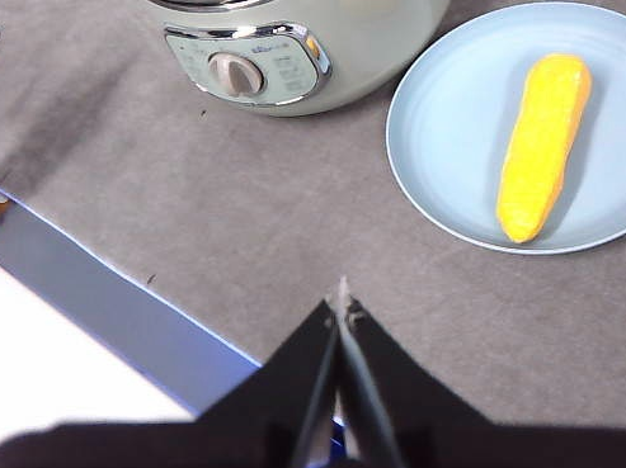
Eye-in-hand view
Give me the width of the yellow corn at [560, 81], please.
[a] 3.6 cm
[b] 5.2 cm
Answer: a
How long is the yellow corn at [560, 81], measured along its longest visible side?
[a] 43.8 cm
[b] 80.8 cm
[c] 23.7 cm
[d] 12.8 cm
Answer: d
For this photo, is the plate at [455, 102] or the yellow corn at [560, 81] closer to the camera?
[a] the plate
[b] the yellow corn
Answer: b
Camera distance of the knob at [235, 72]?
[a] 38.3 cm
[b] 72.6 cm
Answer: a
